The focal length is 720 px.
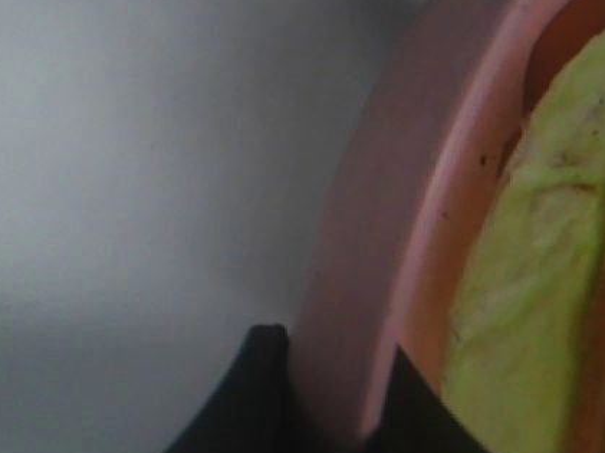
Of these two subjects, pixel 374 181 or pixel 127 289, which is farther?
pixel 127 289

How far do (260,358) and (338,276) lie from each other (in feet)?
0.077

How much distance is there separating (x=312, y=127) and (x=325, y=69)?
0.020m

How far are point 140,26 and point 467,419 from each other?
5.41 inches

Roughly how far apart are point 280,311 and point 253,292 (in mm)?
15

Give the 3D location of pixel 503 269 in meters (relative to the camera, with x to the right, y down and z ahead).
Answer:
(0.034, 0.007, 0.123)

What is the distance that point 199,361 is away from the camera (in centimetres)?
24.4

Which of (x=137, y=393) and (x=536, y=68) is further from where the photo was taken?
(x=137, y=393)

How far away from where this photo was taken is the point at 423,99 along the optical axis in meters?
0.084

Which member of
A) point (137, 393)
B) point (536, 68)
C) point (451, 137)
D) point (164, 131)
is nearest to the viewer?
point (451, 137)

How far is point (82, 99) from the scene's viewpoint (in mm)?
196

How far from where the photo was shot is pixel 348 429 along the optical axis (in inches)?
3.32

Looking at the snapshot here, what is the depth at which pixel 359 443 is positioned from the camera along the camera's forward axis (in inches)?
3.48

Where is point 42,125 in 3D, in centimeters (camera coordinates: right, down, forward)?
(-6.9, -2.7, 19.2)

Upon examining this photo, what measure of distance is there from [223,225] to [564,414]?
0.435 ft

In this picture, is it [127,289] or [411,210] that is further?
[127,289]

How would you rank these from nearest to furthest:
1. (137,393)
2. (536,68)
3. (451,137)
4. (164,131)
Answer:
1. (451,137)
2. (536,68)
3. (164,131)
4. (137,393)

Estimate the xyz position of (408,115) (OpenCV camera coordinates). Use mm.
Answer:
(13, -13, 85)

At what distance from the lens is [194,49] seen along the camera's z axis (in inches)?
8.31

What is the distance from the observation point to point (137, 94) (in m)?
0.205

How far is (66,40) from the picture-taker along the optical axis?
19.0 cm

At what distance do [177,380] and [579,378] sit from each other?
0.147 m

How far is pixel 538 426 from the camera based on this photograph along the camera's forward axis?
0.127m
